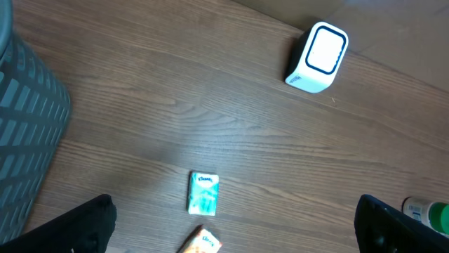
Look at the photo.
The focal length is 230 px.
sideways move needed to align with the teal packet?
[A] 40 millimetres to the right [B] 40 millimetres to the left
B

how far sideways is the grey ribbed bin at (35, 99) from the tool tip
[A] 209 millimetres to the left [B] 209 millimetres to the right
A

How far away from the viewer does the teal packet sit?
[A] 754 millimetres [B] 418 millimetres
B

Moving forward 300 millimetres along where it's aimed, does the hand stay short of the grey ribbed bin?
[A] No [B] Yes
A

